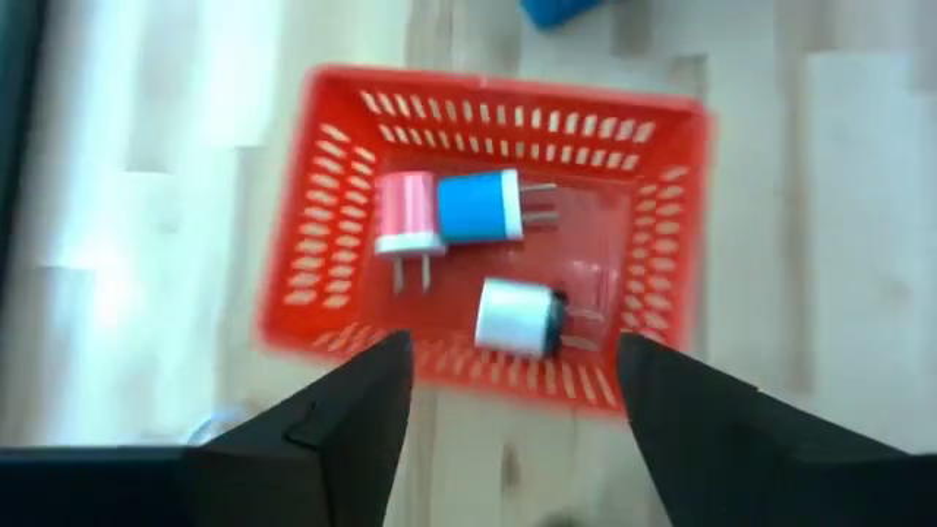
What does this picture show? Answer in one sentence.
It shows a gripper above a red plastic basket that has three small chargers in it.

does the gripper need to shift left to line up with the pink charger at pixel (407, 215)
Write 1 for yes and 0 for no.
1

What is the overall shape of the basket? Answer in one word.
Rectangular

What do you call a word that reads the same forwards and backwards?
A palindrome

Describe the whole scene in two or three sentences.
A red plastic basket with slotted sides sits on a pale wood-look surface, holding three small plug-in chargers coloured pink, blue and white. Two dark gripper fingers reach in from the bottom of the view. Part of a blue object shows at the top edge.

